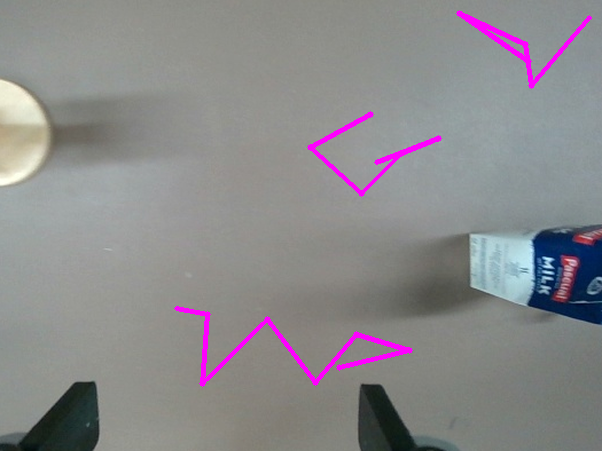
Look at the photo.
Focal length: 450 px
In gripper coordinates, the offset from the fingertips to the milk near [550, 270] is 29.5 cm right, 1.2 cm up and 26.4 cm forward.
